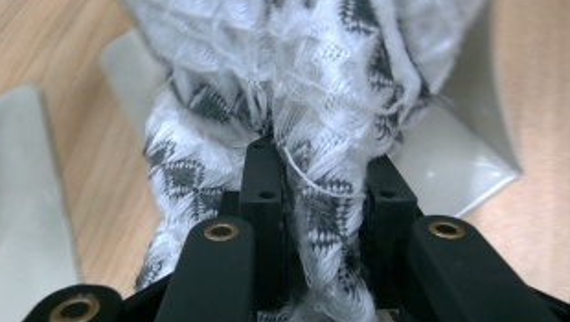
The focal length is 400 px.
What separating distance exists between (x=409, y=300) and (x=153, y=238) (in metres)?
0.065

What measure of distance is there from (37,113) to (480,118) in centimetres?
15.7

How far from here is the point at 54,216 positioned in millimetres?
128

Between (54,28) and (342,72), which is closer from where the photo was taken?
(342,72)

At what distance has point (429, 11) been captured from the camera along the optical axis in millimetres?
98

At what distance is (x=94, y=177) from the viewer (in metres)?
0.133

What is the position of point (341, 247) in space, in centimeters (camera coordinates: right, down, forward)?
(1.2, 1.8, 8.3)

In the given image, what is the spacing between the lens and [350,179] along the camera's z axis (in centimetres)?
8.5

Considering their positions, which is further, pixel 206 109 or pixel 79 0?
pixel 79 0

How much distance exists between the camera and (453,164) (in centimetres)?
11.1

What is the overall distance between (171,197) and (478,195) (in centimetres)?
8.1

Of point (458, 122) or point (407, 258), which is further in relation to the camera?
point (458, 122)

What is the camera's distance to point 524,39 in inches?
5.10

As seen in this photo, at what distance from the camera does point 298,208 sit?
0.087m

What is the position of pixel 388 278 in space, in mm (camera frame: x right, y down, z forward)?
(22, 25, 83)

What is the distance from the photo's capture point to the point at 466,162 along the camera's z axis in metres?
0.112

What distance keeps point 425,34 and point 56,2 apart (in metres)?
0.175

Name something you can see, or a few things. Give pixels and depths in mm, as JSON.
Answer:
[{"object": "patterned cloth", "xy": [300, 100], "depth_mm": 91}]
